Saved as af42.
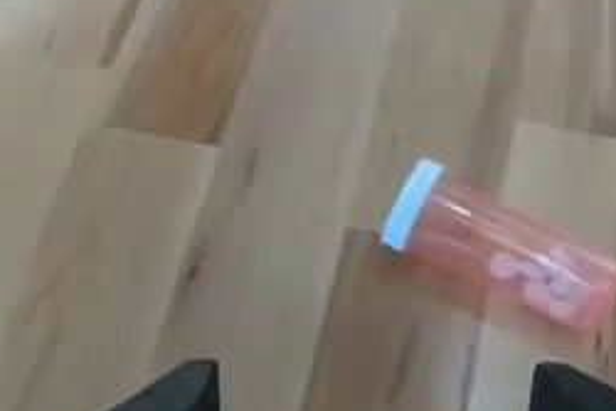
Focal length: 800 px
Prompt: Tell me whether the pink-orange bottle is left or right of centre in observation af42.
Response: right

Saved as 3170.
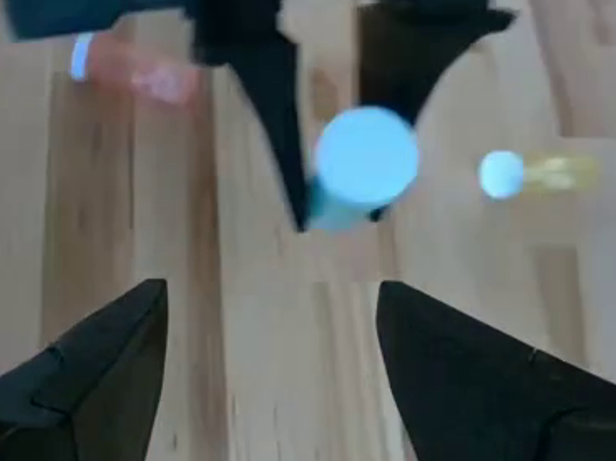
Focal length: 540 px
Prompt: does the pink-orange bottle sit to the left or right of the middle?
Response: left

